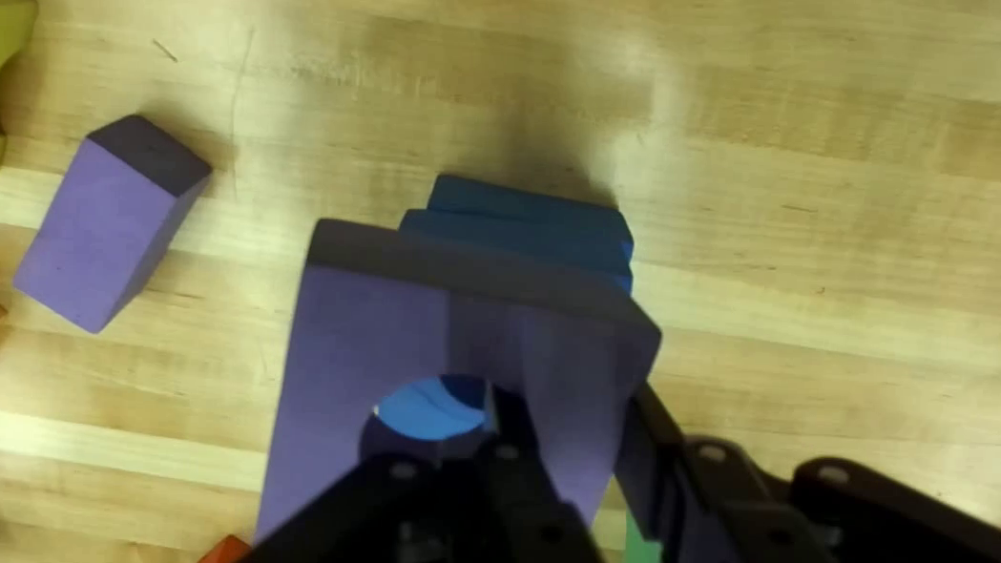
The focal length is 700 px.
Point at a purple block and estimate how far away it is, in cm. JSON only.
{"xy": [135, 182], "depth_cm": 25.0}
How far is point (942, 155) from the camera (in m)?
0.255
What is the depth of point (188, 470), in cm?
36.4
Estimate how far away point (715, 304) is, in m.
0.292
